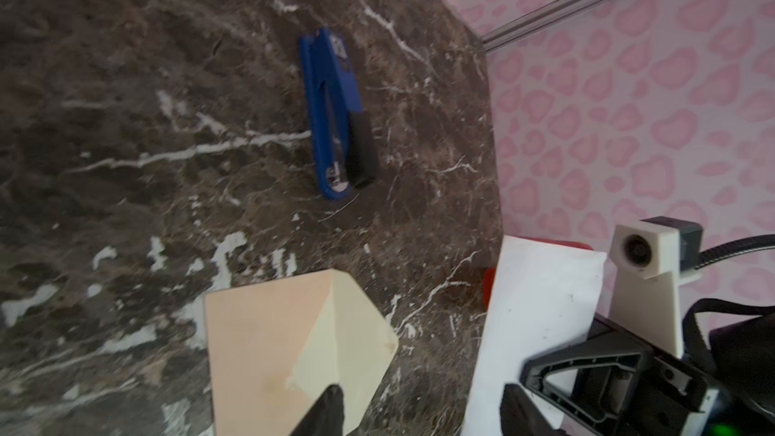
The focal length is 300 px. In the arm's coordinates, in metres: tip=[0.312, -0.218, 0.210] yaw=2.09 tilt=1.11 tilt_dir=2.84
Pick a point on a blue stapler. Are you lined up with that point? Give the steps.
Blue stapler: at (344, 147)
Where the gripper would land if lowered straight down: (169, 345)
Offset right in the image ≈ 0.100 m
Offset up in the image ≈ 0.157 m
Image right, in the arm's axes = (cos(yaw), sin(yaw)) = (cos(2.09), sin(2.09)) = (-0.496, 0.868)
Image up, in the arm's axes = (-sin(yaw), cos(yaw)) = (-0.868, -0.496)
Move = offset right × image right + offset up × image up = 0.100 × (-0.496, 0.868) + 0.157 × (-0.868, -0.496) = (-0.186, 0.009) m
Goal = tip + move = (0.312, -0.218) + (-0.186, 0.009) = (0.126, -0.209) m
Length of the move = √((-0.186)² + 0.009²) = 0.186 m
Lined up (within 0.02 m)? 0.186 ≥ 0.02, so no
